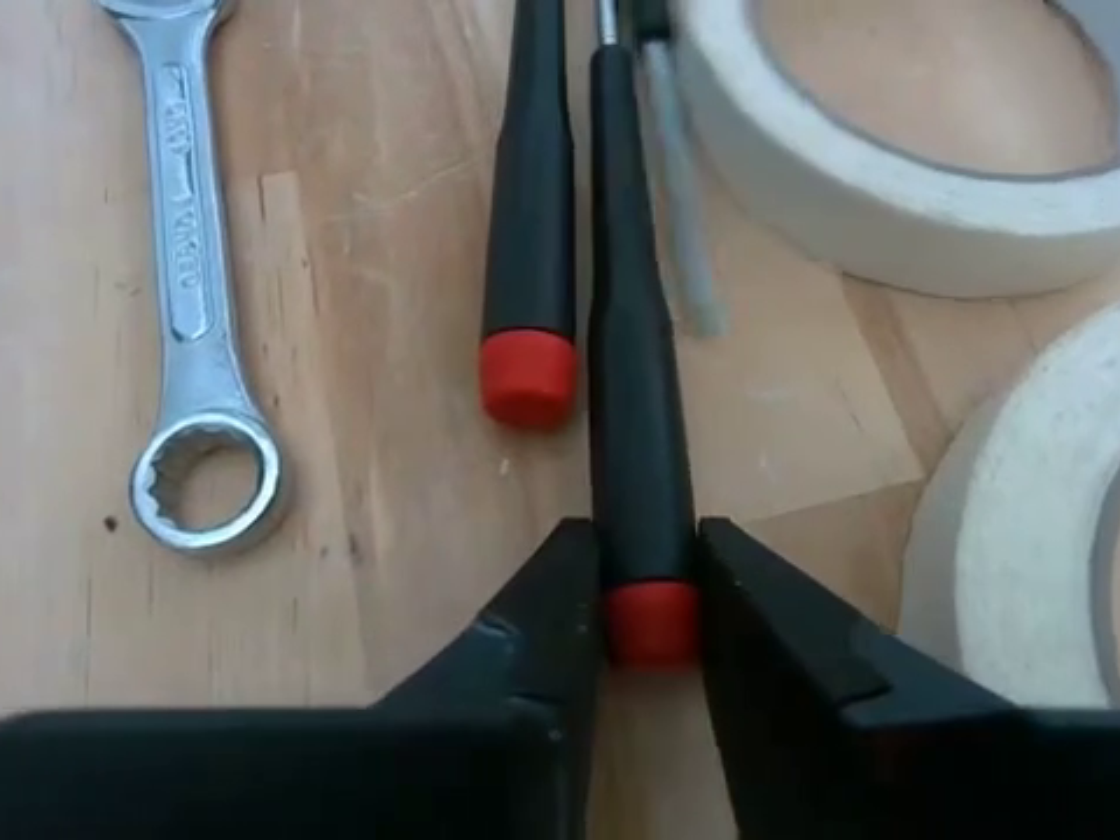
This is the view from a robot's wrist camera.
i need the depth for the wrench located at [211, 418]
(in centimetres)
9.4 cm from the camera.
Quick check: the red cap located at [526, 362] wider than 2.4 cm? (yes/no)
No
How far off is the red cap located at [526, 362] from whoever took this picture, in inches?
Close to 3.7 in.
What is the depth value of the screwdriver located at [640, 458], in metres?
The camera is 0.092 m from the screwdriver located at [640, 458].
